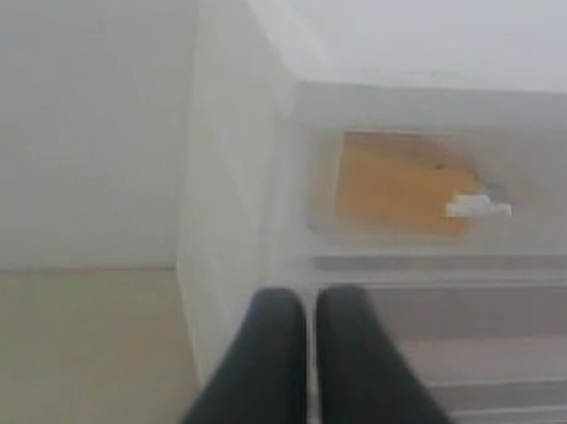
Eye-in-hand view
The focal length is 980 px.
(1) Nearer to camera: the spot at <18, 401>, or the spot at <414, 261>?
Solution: The spot at <414, 261>.
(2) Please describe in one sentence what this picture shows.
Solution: The picture shows a blurry view of a white unit with translucent drawers, the upper of which holds an orange object and a small white item, with two dark gripper fingers in the foreground.
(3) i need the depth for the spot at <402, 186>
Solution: Approx. 417 millimeters.
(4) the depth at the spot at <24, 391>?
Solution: Approx. 530 millimeters.
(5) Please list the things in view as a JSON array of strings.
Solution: ["white drawer unit", "orange object inside a drawer", "small white item inside a drawer", "dark gripper fingers", "white wall", "beige surface"]
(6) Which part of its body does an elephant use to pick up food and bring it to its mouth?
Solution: An elephant uses its trunk to pick up food and bring it to its mouth.
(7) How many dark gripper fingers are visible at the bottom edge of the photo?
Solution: Two dark gripper fingers are visible.
